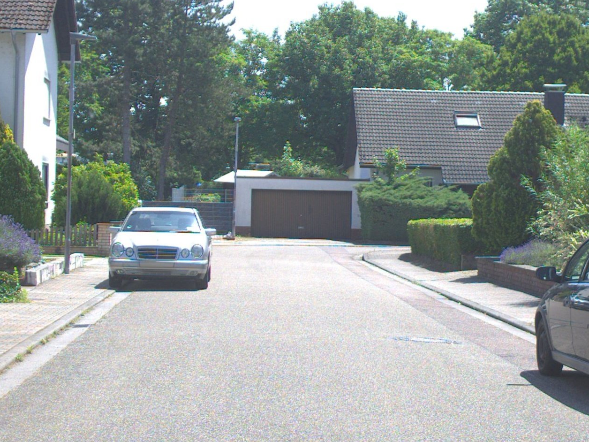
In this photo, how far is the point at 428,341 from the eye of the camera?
58.3ft

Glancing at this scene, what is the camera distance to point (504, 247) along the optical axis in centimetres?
3978

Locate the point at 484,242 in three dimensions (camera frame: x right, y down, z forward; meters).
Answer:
(4.69, 0.52, 39.57)

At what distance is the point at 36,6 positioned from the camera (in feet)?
157

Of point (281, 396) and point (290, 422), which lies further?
point (281, 396)

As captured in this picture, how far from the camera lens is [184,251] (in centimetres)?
2822

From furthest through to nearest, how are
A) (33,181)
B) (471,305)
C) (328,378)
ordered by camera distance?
1. (33,181)
2. (471,305)
3. (328,378)

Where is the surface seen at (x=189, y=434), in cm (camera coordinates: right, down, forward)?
(-67, 136, 1030)

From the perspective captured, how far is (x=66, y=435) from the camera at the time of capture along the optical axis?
1038cm

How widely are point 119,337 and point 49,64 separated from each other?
3376cm

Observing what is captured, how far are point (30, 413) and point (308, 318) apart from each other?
31.0 feet

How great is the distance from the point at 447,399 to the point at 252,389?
5.12 ft

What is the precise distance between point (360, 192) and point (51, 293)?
4707cm

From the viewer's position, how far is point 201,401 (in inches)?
471

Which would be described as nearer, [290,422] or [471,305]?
[290,422]

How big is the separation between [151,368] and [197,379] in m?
0.97

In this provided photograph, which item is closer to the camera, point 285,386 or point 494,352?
point 285,386

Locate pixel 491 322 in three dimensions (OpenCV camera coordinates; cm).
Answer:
(269, 137, 2195)

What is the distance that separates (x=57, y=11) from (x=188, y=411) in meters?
37.7

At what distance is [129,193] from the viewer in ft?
166

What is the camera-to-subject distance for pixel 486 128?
72528 millimetres

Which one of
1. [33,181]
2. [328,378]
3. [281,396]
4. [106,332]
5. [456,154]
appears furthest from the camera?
[456,154]

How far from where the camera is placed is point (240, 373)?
1394 cm
